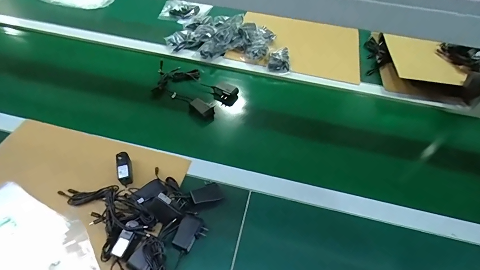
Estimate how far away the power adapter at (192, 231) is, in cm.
59.2
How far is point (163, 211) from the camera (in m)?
0.584
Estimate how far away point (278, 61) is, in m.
0.983
